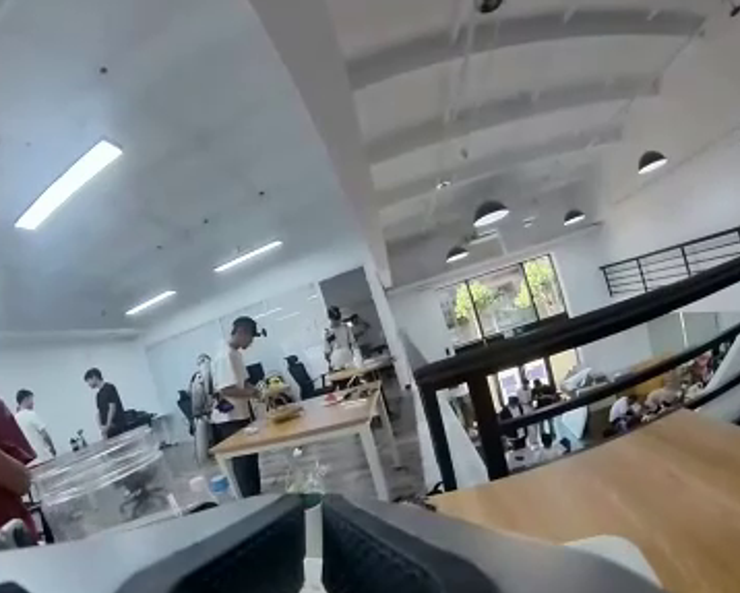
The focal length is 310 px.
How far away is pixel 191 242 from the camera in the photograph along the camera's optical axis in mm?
4679

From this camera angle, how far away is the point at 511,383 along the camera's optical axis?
21.623 ft

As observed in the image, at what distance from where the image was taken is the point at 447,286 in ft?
21.209

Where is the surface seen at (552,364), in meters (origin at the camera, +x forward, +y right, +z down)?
(6.728, 4.185, 1.421)

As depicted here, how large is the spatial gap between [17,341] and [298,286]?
494.3 cm

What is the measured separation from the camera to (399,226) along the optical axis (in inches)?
247.04

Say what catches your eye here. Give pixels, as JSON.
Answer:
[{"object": "clear cup", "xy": [104, 476]}]

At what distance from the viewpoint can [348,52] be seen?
262.2 centimetres

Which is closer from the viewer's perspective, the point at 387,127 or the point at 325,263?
the point at 387,127

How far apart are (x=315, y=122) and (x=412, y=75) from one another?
244.9 cm

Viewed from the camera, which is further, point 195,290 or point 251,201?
point 195,290

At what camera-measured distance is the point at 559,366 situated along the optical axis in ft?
22.018

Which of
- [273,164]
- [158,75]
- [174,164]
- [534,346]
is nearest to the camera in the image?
[534,346]

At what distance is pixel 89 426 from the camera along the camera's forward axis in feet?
11.715

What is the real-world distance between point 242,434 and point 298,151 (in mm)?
3383

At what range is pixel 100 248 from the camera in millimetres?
3577

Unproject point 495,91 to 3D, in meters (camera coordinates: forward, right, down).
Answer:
(3.717, 1.652, -2.610)

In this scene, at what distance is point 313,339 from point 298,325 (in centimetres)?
35.9
